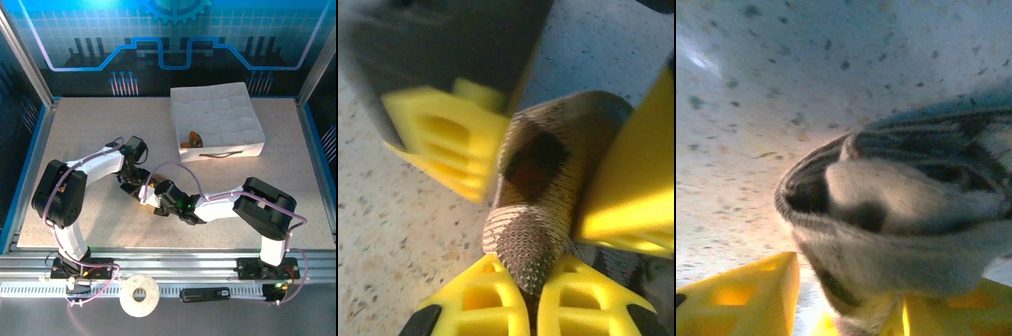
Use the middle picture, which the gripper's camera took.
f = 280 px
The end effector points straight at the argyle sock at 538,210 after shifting 0.2cm right and 2.3cm up.
